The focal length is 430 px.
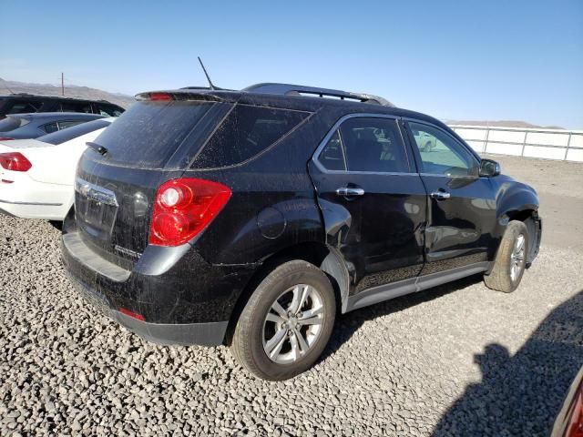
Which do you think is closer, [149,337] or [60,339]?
[149,337]

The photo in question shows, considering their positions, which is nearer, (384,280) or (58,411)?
(58,411)

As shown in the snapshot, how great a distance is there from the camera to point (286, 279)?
8.39 feet

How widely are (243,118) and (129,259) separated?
1.04m

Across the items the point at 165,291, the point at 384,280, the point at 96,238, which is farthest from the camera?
the point at 384,280

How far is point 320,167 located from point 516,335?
2.37 m

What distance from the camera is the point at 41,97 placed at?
9.80 m

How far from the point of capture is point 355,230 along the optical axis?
9.49 feet

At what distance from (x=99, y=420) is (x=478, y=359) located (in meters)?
2.63

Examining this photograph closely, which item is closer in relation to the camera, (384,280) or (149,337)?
(149,337)

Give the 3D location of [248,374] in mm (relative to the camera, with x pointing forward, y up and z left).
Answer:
(2799, -1026, 284)

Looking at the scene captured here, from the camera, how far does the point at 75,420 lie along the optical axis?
2.24 metres

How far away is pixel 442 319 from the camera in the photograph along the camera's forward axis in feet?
12.7

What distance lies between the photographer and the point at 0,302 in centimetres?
338

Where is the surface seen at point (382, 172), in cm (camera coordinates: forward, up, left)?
(313, 34, -67)

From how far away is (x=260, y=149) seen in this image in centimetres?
254

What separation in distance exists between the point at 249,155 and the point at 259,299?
839 millimetres

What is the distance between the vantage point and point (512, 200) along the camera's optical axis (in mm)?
4414

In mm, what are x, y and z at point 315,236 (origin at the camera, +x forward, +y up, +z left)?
(2664, -111, -151)

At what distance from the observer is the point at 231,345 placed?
258cm

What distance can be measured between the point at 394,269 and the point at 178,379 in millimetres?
1730

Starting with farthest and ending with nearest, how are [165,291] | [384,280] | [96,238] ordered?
[384,280] → [96,238] → [165,291]

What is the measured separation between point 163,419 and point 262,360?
0.63m
